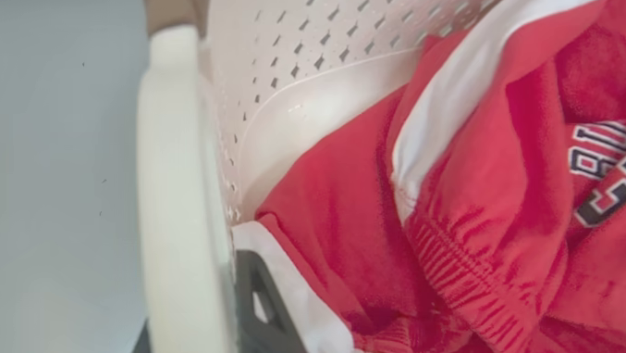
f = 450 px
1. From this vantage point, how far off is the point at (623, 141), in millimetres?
That's 196 millimetres.
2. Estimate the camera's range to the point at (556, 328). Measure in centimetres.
Around 18.8 centimetres.
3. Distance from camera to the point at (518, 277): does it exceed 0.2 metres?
No
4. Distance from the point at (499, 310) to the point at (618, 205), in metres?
Straight line: 0.067 metres.
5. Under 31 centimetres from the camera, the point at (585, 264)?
Yes
